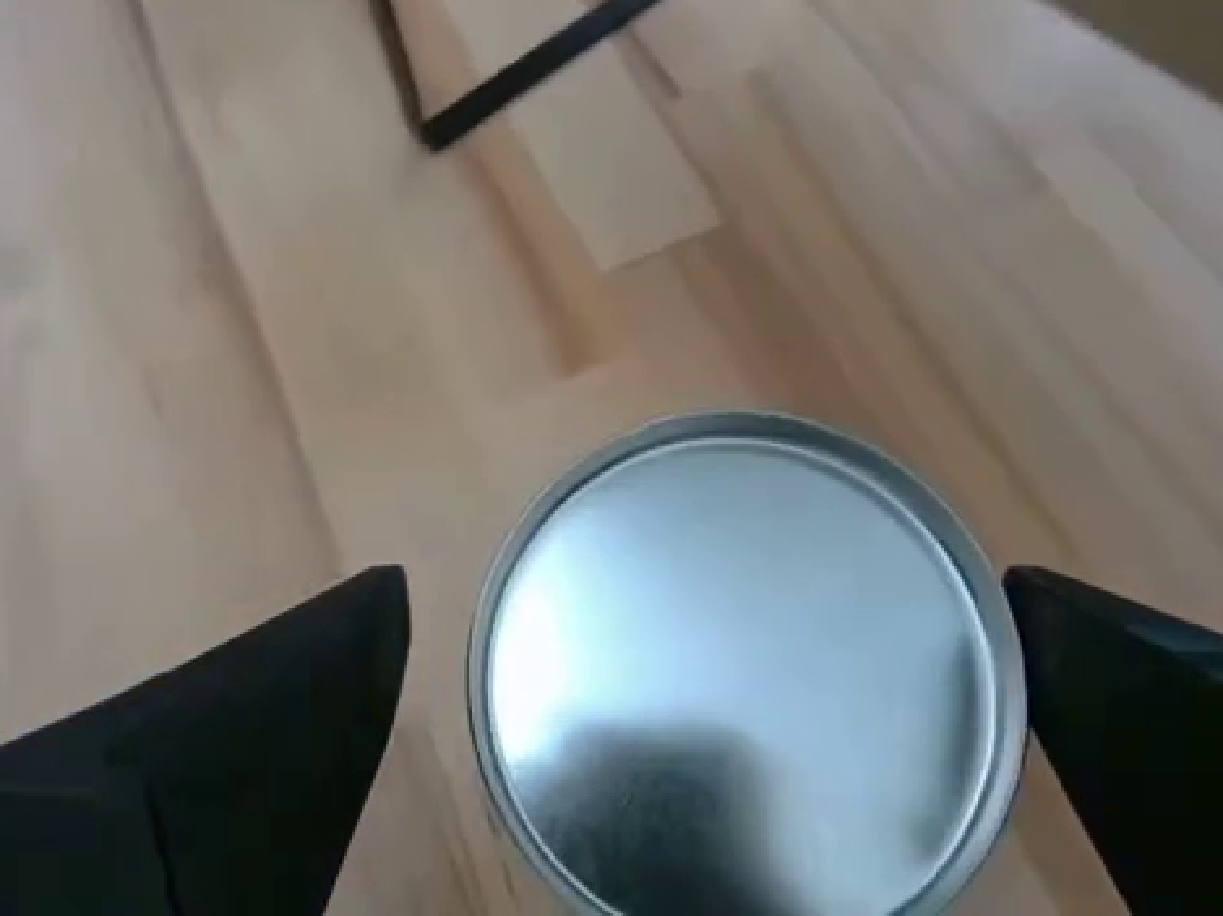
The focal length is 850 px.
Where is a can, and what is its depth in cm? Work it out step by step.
Pixel: (752, 685)
Edge pixels: (470, 664), (1020, 664)
Span in the image = 1020 - 470 = 550 px
True span ≈ 6.8 cm
Distance = focal length × true span / span in the image = 850 × 6.8 / 550 = 10.5 cm
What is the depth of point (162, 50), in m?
0.28
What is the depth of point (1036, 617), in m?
0.10
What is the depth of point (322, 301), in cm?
23.8
